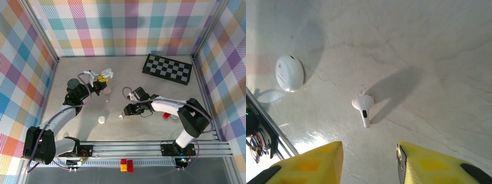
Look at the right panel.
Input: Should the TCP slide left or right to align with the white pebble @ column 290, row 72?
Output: Left
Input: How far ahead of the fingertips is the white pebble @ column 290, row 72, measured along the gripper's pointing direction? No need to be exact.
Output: 11 centimeters
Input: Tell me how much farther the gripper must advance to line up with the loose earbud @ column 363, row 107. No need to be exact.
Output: 5 centimeters
